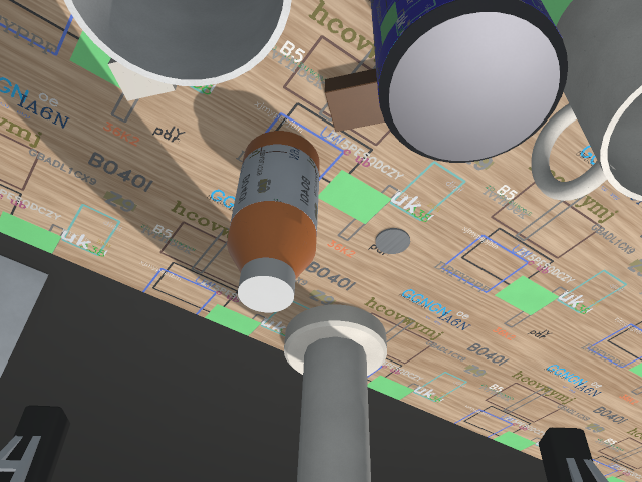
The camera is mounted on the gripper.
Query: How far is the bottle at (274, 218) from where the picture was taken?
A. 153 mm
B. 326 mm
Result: B
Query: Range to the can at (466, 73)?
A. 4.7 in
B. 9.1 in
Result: B
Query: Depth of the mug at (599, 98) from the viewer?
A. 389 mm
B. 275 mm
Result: B
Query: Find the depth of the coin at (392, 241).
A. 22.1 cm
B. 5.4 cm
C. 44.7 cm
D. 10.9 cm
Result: C
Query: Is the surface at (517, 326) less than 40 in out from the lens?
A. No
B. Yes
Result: B
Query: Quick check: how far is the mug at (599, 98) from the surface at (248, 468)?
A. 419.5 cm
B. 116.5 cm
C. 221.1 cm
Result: C
